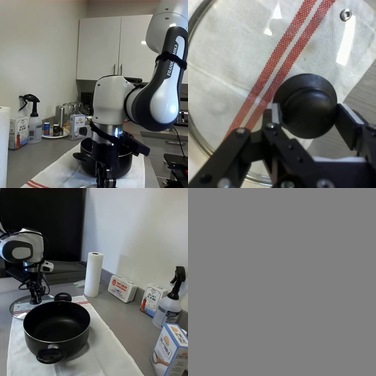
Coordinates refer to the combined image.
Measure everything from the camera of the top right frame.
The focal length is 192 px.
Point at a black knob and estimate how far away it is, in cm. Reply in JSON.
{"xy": [310, 112], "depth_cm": 15.3}
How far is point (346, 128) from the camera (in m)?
0.144
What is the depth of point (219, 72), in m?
0.203
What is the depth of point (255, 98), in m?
0.215
